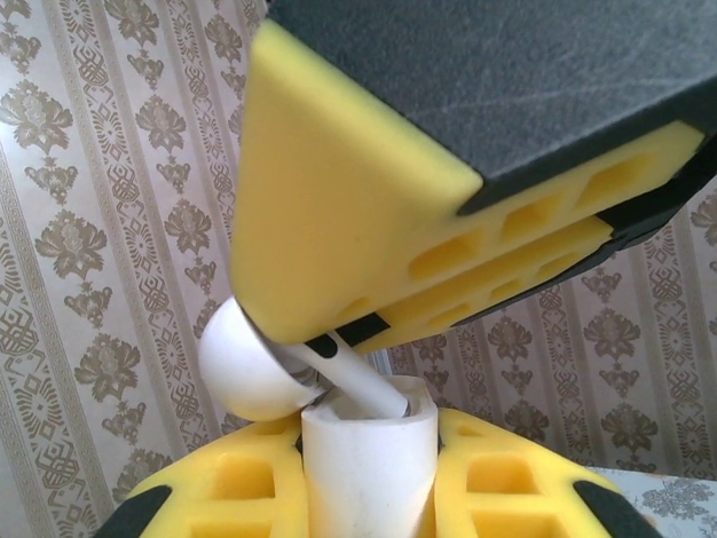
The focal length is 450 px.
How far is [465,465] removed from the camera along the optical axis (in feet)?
0.23

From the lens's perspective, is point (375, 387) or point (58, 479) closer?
point (375, 387)

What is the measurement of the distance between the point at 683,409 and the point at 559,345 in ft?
0.54

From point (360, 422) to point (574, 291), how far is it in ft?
2.05

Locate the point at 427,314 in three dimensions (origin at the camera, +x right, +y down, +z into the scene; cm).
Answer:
(1.2, 0.8, 8.0)

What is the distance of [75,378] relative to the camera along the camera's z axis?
45.6cm

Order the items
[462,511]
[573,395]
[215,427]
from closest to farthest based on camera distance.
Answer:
1. [462,511]
2. [215,427]
3. [573,395]

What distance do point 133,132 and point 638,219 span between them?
0.59 metres

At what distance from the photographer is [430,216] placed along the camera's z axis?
0.146ft

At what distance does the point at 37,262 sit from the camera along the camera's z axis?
0.45 meters

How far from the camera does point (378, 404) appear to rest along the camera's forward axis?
0.07 metres

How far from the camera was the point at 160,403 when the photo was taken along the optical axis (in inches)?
20.60

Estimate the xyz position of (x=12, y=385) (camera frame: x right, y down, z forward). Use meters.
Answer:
(-0.323, 0.108, 0.415)

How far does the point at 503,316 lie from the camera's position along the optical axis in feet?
2.23

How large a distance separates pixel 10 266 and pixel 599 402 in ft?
2.38

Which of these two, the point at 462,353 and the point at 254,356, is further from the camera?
the point at 462,353

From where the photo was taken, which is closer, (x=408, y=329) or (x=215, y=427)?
(x=408, y=329)

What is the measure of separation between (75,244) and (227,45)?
15.25 inches

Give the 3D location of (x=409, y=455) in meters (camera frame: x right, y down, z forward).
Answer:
(0.007, 0.027, 0.063)

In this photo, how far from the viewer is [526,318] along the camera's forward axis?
0.66 m

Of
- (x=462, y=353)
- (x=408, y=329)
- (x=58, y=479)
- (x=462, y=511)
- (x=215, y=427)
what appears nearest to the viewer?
(x=462, y=511)

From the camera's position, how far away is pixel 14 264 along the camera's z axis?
0.43 metres

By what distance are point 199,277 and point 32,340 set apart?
0.20 m
